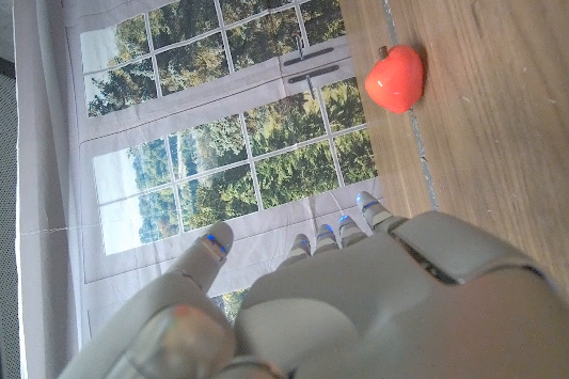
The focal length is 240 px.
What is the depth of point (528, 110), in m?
0.134
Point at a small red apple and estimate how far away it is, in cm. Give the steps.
Location: (395, 76)
Endpoints: (374, 66), (421, 89)
Apparent span = √((421 - 374)² + (89 - 66)²) = 52 px
True span ≈ 5.3 cm
Depth = focal length · true span / apparent span = 240 · 5.3 / 52 = 24.5 cm
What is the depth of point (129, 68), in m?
0.629
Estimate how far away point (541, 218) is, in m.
0.141
